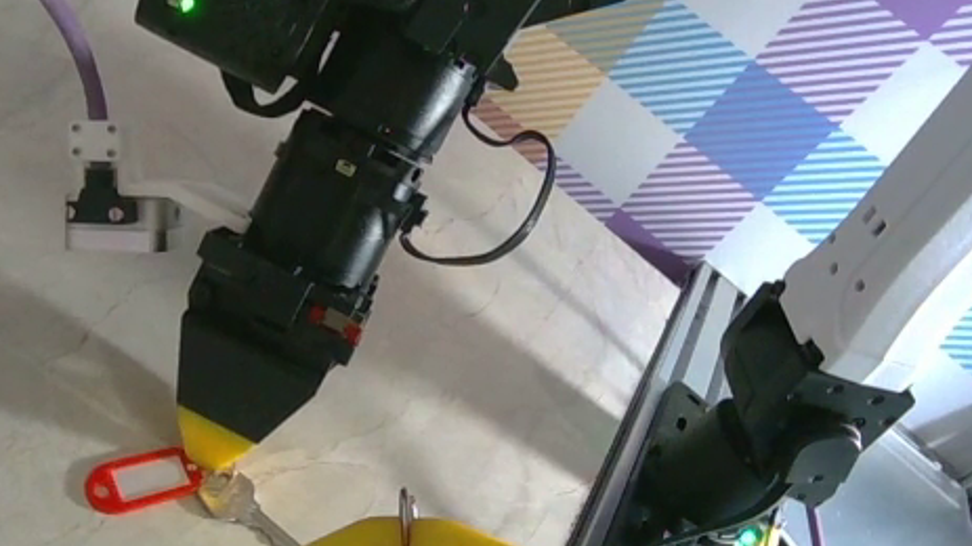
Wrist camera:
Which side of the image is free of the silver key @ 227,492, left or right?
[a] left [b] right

[b] right

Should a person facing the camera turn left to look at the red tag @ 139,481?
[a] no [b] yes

[a] no

